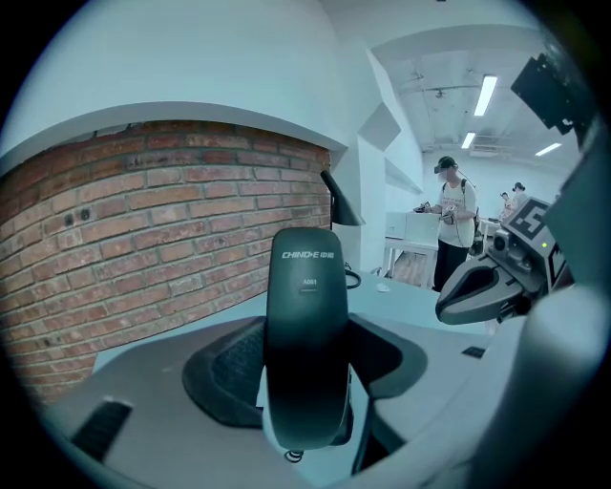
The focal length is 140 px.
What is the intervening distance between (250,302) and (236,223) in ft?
1.034

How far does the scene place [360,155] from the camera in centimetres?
65.1

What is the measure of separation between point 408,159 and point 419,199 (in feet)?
10.984

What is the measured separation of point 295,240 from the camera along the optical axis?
10.9 centimetres

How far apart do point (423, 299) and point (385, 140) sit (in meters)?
0.940

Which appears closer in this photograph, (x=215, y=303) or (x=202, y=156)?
(x=202, y=156)

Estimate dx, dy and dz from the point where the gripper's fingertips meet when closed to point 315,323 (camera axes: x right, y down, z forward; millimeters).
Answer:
(0, 2, -16)

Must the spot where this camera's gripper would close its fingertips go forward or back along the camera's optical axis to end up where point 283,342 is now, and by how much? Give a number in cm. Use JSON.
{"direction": "back", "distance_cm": 1.8}

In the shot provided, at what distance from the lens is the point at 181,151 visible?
1.042 ft

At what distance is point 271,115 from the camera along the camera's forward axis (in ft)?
1.180

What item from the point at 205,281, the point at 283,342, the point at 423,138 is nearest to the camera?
the point at 283,342

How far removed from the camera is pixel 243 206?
19.55 inches

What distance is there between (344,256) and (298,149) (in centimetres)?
63.9

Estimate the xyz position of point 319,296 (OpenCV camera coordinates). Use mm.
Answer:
(10, 37, 98)

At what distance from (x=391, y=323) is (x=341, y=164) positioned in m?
0.819

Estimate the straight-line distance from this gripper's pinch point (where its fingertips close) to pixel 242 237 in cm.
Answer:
47.2

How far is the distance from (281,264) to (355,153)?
0.778 m

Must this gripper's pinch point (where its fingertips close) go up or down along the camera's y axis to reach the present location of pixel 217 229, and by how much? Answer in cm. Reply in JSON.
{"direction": "up", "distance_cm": 10.2}

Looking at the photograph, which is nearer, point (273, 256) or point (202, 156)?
point (273, 256)

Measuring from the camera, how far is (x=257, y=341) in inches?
3.44

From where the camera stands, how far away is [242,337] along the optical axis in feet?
0.237

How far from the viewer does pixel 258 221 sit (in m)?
0.545

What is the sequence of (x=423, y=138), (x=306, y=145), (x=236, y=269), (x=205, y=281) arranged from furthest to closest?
(x=423, y=138) → (x=306, y=145) → (x=236, y=269) → (x=205, y=281)

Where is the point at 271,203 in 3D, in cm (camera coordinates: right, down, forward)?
(-13.5, -16.5, 57.2)

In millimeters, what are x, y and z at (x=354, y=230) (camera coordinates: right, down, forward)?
(277, -74, 772)

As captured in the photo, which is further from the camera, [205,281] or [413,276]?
[413,276]

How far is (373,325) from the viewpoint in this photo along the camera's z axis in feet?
0.271
